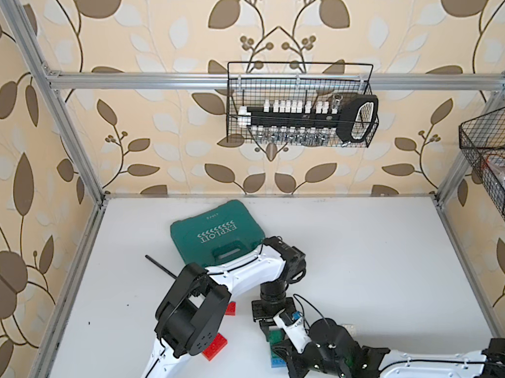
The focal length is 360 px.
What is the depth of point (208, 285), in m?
0.60
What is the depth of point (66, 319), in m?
0.97
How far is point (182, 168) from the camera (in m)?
1.18
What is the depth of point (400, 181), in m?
1.22
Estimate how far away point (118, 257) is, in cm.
107.8
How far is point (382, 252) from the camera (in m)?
1.09
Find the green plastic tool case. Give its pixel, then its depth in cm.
(221, 234), 106.5 cm
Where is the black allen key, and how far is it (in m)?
(172, 274), 1.035 m
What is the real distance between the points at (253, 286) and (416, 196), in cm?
82.9
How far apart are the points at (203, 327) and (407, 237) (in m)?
0.81
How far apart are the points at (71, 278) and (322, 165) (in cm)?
85.3
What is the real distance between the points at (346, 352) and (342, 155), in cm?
67.5
